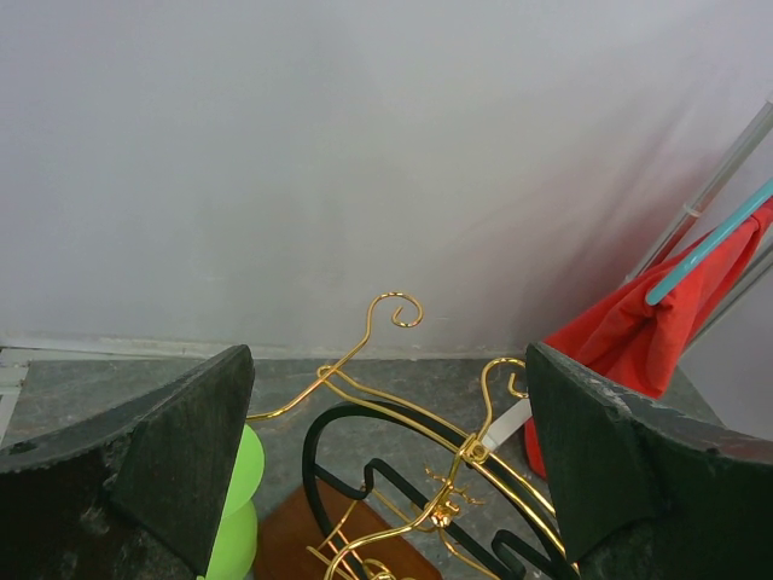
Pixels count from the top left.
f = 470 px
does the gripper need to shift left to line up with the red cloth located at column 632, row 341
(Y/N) N
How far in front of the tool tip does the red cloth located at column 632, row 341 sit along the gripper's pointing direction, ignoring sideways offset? 7.9 in
